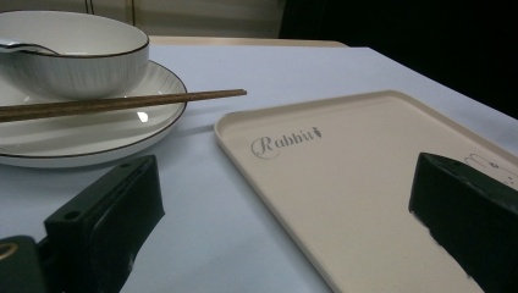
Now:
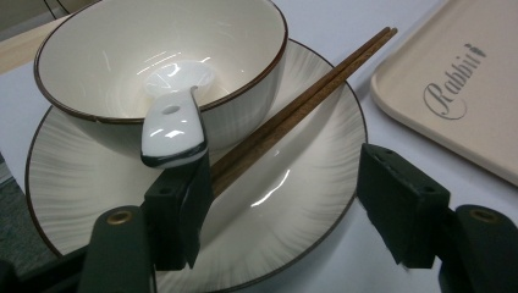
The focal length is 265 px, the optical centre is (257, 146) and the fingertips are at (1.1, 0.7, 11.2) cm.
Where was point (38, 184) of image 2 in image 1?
out of view
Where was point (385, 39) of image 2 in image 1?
[235, 94]
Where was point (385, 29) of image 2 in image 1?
[239, 89]
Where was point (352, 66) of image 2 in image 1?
[196, 96]
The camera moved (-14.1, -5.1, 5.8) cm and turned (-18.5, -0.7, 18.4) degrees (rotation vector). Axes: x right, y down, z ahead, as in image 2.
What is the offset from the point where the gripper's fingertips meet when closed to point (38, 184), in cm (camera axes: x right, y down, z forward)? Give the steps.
Same point in image 1: out of view, so can't triangulate
Estimated depth ≈ 13.2 cm
Right of the camera = (x - centre x) × depth / focal length = (38 - 257) × 13.2 / 265 = -10.9 cm
Down from the camera = (y - centre y) × depth / focal length = (184 - 146) × 13.2 / 265 = 1.9 cm
From the fingertips = (right, down, depth) - fingertips = (-10.9, 1.9, 13.2) - (1.1, 0.7, 11.2) = (-12.0, 1.2, 2.0) cm
Between the fingers? no
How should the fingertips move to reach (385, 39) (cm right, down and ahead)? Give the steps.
Same point in image 1: (235, 94)
Lens distortion: small
Without the rotation = (235, 94) rotated by (18.5, 0.7, -18.4) degrees = (204, 8)
Shift in x = 204 - 385 = -181 px
Pixels from centre = 204 - 257 = -53 px
Depth = (focal length × move right - pixels from centre × move ahead) / shift = (265 × (-14.1) - (-53) × 5.8) / (-181) = (-3736.5 - (-307.4)) / (-181) = -3429.1 / (-181) = 18.9 cm
Right of the camera = (x - centre x) × depth / focal length = (385 - 257) × 18.9 / 265 = 9.1 cm
Down from the camera = (y - centre y) × depth / focal length = (39 - 146) × 18.9 / 265 = -7.6 cm
From the fingertips = (right, down, depth) - fingertips = (9.1, -7.6, 18.9) - (1.1, 0.7, 11.2) = (8.0, -8.3, 7.7) cm
Between the fingers? no
